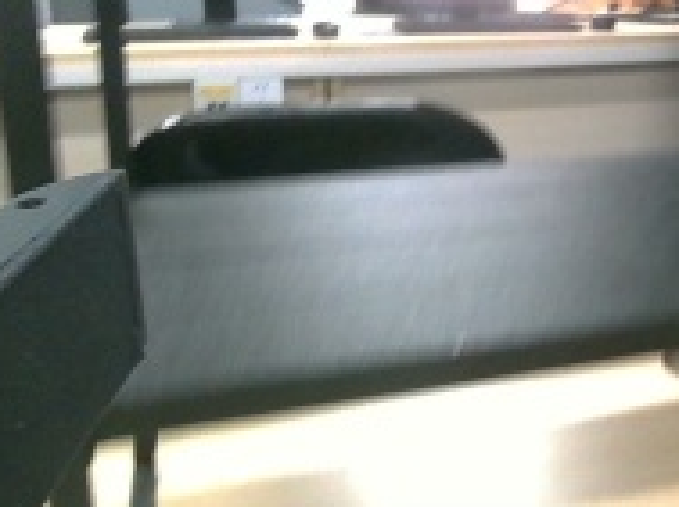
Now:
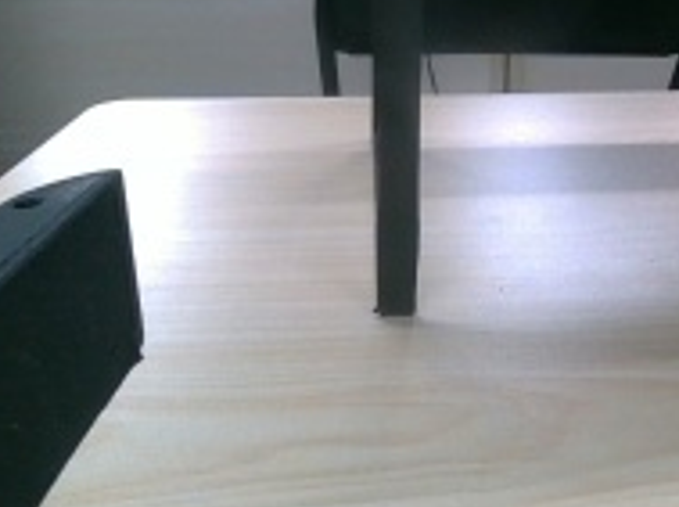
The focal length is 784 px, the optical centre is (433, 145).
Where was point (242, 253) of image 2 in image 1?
out of view
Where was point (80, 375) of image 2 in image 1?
on the gripper
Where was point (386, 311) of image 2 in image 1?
out of view
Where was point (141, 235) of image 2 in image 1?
out of view
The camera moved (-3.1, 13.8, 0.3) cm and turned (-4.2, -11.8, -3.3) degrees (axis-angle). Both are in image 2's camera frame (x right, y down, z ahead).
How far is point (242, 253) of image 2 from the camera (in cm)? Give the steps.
Match in image 1: out of view, so can't triangulate
Depth by eye ~ 32.1 cm
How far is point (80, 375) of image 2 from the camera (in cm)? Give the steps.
Match in image 1: it moves with the camera, so can't triangulate
Depth by eye ~ 8.3 cm
